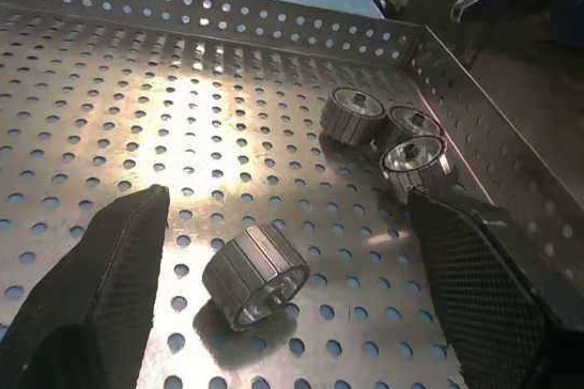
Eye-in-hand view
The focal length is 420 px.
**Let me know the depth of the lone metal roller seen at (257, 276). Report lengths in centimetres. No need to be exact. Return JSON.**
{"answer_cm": 14}

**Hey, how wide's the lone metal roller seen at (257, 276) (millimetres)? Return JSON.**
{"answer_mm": 35}

